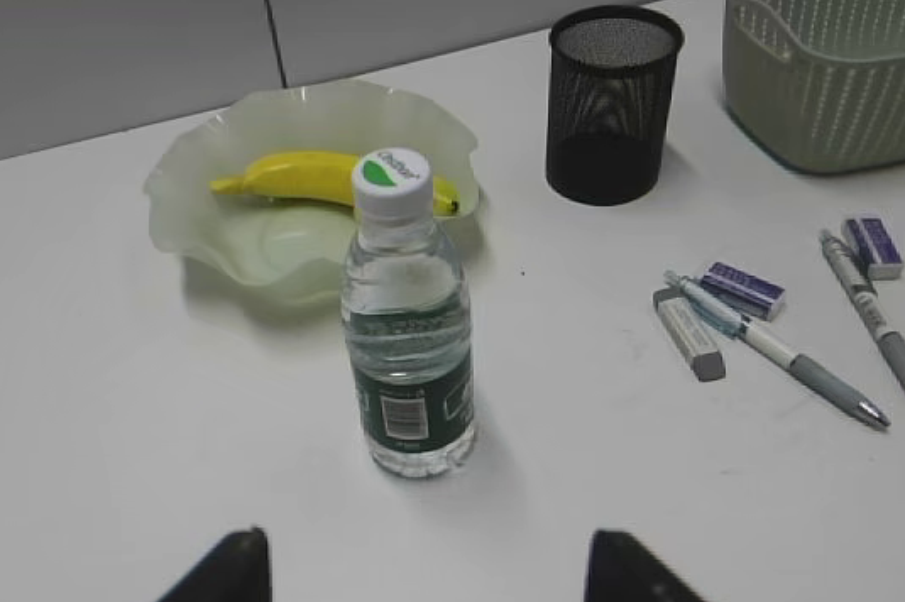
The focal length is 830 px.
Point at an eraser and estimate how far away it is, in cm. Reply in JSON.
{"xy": [689, 333], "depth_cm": 46.9}
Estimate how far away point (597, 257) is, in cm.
52.9
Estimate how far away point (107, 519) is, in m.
0.425
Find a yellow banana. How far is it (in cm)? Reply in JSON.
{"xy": [313, 176], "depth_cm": 56.3}
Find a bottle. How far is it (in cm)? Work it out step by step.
Pixel: (403, 283)
Edge pixels: (342, 316), (469, 310)
Apparent span = sqrt((469 - 342)**2 + (316 - 310)**2) = 127 px
Physical span ~ 5.4 cm
Distance from the camera = focal length * physical span / apparent span = 830 * 5.4 / 127 = 35.3 cm
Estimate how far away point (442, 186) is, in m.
0.506
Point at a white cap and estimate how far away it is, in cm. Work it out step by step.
Pixel: (393, 178)
Edge pixels: (352, 183), (432, 183)
Apparent span = 432 - 352 = 80 px
Physical span ~ 3.0 cm
Distance from the camera = focal length * physical span / apparent span = 830 * 3.0 / 80 = 31.1 cm
